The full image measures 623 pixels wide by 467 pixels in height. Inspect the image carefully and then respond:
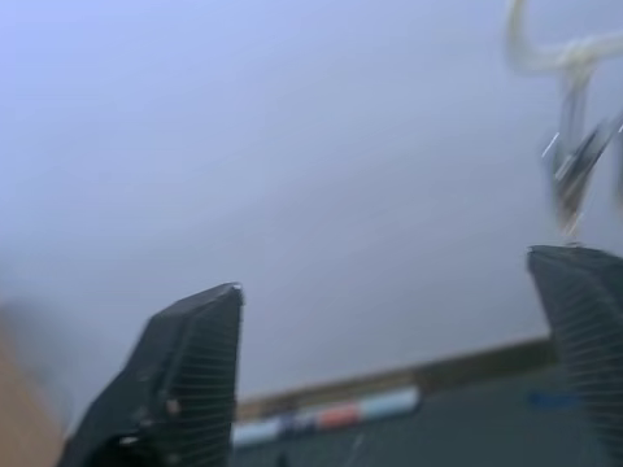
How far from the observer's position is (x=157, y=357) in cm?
7.7

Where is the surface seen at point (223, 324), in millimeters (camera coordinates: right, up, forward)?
(-16, -17, 99)

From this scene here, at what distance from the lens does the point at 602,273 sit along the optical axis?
0.080 metres

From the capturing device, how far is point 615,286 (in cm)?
7.6

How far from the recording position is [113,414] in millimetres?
73

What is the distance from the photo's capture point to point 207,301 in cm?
9.5

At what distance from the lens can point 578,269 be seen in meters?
0.086

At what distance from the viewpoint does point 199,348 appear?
8.5cm

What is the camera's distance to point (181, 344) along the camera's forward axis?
80 millimetres

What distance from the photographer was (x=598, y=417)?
8.0cm
